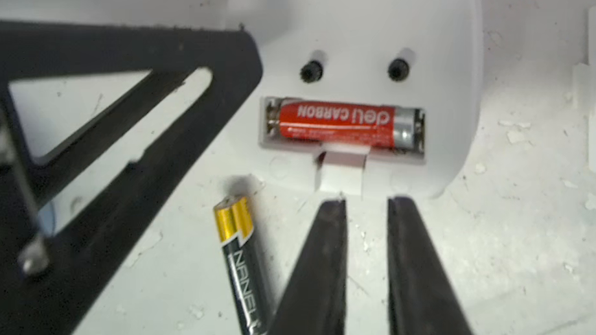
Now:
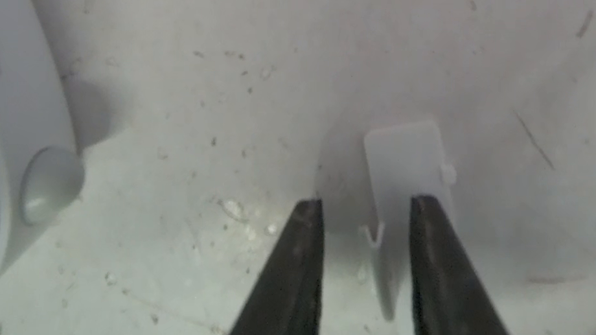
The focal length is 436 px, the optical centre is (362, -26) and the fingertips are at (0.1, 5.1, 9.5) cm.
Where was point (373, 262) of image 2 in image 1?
[578, 89]
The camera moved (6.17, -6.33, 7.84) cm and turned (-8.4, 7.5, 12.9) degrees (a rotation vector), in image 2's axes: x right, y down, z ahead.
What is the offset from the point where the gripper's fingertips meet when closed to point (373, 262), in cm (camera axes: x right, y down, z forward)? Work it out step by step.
In image 1: (578, 89)
Lens distortion: small
Without the rotation = (578, 89) rotated by (8.4, -7.5, -12.9) degrees = (519, -22)
Disparity in y = -22 − 262 = -284 px
Pixels from centre = -22 − (-26) = 4 px
Depth = (focal length × move down − pixels from centre × move ahead) ÷ disparity = (436 × (-6.33) − 4 × 7.84) ÷ (-284) = (-2759.88 − 31.36) ÷ (-284) = -2791.24 ÷ (-284) = 9.8 cm
Right of the camera ≈ 0.3 cm
Down from the camera ≈ 6.1 cm
Offset = (right, down, depth) − fingertips = (0.3, 6.1, 9.8) − (0.1, 5.1, 9.5) = (0.2, 1.0, 0.3) cm
Is that point where the fingertips would close? maybe
